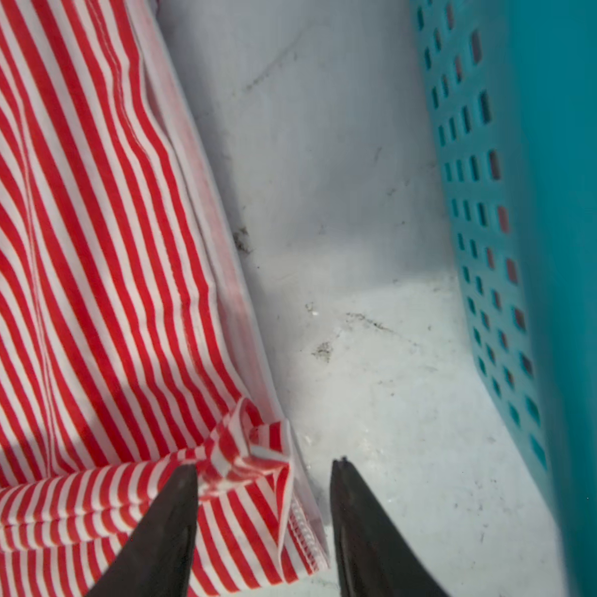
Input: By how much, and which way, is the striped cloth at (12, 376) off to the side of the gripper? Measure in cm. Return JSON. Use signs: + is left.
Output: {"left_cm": 11}
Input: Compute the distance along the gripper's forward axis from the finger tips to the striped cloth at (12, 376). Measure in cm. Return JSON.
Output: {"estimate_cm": 6}
